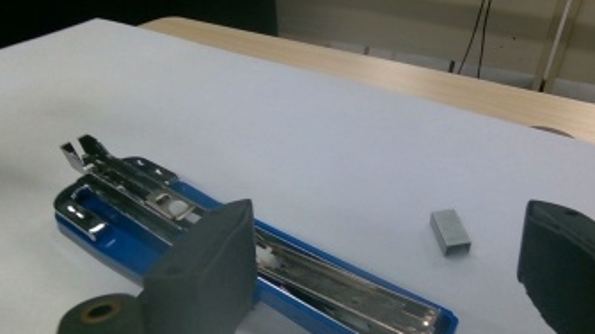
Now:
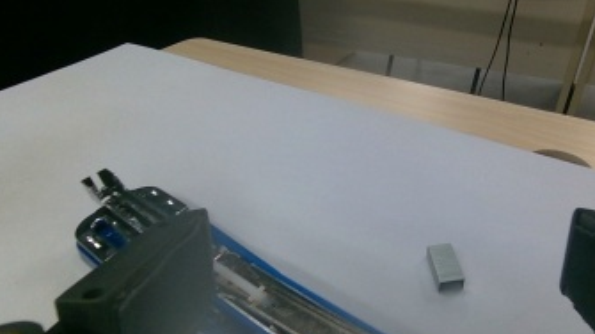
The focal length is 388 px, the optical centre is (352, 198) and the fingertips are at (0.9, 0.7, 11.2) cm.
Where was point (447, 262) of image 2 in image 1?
[452, 227]
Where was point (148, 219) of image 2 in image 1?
[138, 187]
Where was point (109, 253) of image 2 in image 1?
[94, 223]
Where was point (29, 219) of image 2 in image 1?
out of view
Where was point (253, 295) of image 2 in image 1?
[260, 256]
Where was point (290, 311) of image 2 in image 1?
[301, 271]
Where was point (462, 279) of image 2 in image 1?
[468, 243]
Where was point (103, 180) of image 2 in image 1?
[84, 147]
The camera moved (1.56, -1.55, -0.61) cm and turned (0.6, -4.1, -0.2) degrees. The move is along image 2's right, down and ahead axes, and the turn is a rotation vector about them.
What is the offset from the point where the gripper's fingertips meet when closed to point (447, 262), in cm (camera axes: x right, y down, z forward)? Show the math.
In image 1: (452, 227)
Lens distortion: small
Corrected for the turn = (452, 227) rotated by (-0.6, 4.1, 0.2) degrees = (482, 232)
Disparity in x = 482 - 447 = 35 px
Pixels from centre = 482 - 352 = 130 px
Depth = (focal length * move right - pixels from centre * move ahead) / disparity = (388 * 1.56 - 130 * (-0.61)) / 35 = (605.28 - (-79.3)) / 35 = 684.58 / 35 = 19.6 cm
Right of the camera = (x - centre x) * depth / focal length = (447 - 352) * 19.6 / 388 = 4.8 cm
Down from the camera = (y - centre y) * depth / focal length = (262 - 198) * 19.6 / 388 = 3.2 cm
From the fingertips = (right, down, depth) - fingertips = (4.8, 3.2, 19.6) - (0.9, 0.7, 11.2) = (3.9, 2.5, 8.4) cm
Between the fingers? no
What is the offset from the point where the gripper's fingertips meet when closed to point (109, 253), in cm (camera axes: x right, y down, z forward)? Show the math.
In image 1: (94, 223)
Lens distortion: small
Corrected for the turn = (94, 223) rotated by (-0.6, 4.1, 0.2) degrees = (132, 225)
Disparity in y = 225 - 253 = -28 px
Pixels from centre = 225 - 198 = 27 px
Depth = (focal length * move down - pixels from centre * move ahead) / disparity = (388 * (-1.55) - 27 * (-0.61)) / (-28) = (-601.4 - (-16.47)) / (-28) = -584.93 / (-28) = 20.9 cm
Right of the camera ≈ -13.3 cm
Down from the camera ≈ 3.0 cm
From the fingertips = (right, down, depth) - fingertips = (-13.3, 3.0, 20.9) - (0.9, 0.7, 11.2) = (-14.2, 2.3, 9.7) cm
Between the fingers? no
